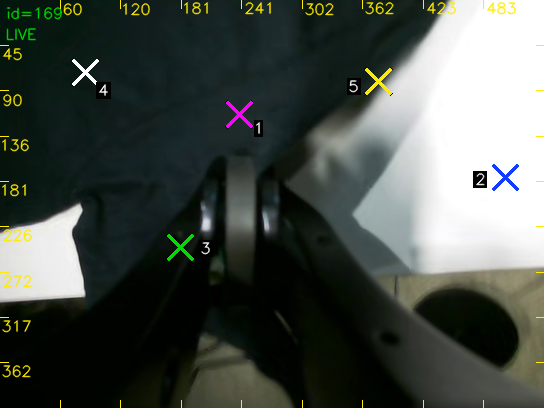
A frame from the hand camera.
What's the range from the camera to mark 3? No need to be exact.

About 81 mm

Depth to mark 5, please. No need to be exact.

About 142 mm

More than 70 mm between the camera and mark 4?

Yes

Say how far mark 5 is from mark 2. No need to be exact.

About 62 mm

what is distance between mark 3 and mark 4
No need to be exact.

About 145 mm

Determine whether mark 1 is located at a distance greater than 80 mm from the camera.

Yes

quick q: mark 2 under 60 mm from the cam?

No

